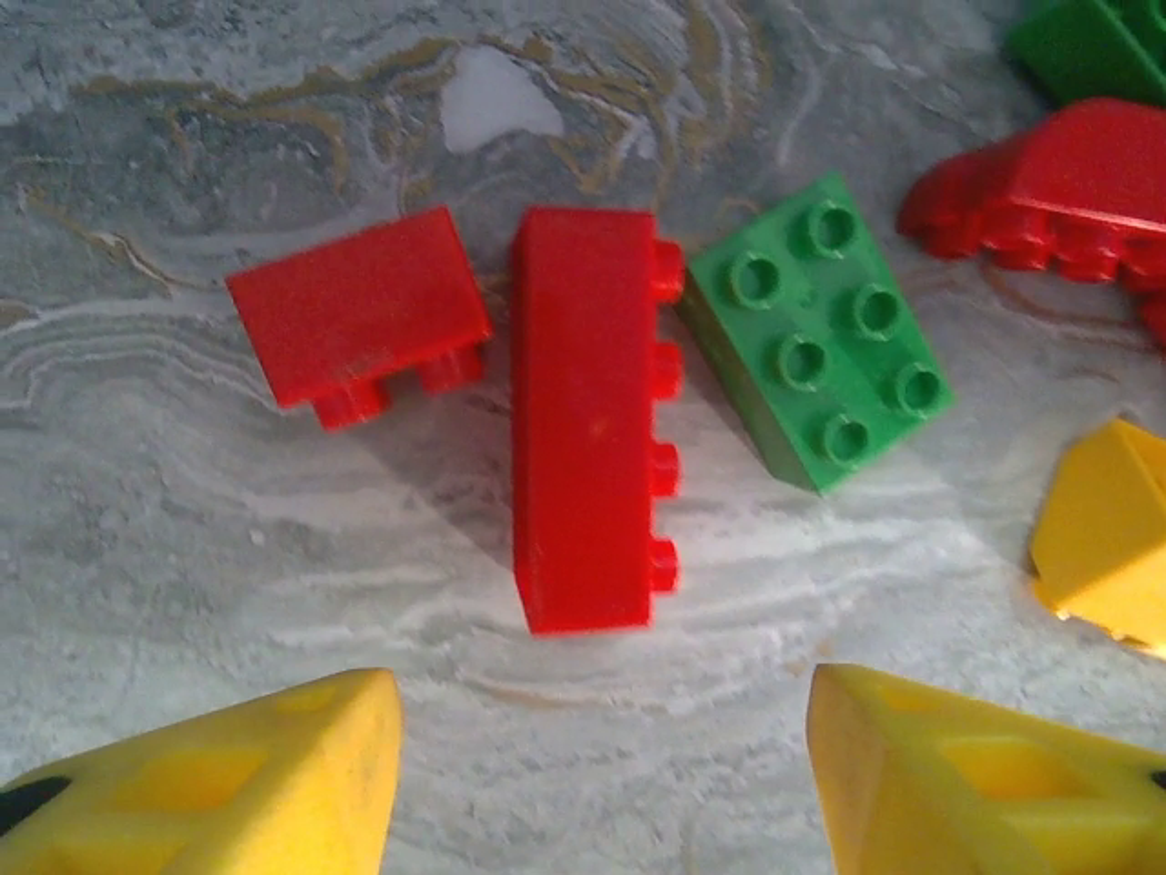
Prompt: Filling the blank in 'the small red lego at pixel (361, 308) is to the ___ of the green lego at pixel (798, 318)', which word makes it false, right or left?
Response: Right

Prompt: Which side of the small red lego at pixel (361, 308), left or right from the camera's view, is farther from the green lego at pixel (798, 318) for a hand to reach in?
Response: Left

